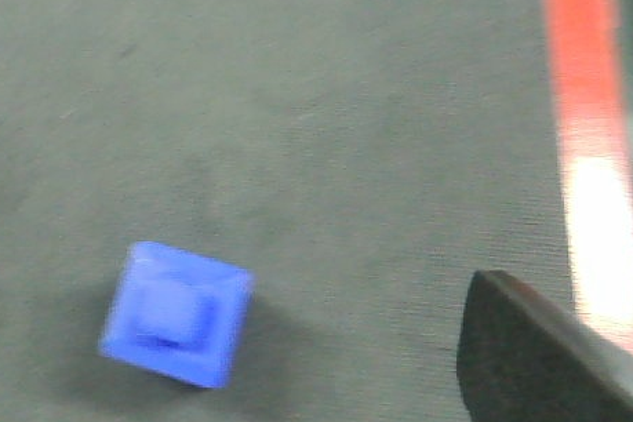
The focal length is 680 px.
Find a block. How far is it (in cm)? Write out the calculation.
Position in the image: (177, 313)
Endpoints: (159, 373), (196, 254)
Span in pixels = √((196 − 159)² + (373 − 254)²) = 125 px
True span ≈ 4.6 cm
Distance = focal length × true span / span in pixels = 680 × 4.6 / 125 = 25.0 cm
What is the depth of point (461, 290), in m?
0.329
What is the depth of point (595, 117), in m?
0.354
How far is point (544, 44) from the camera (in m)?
0.368
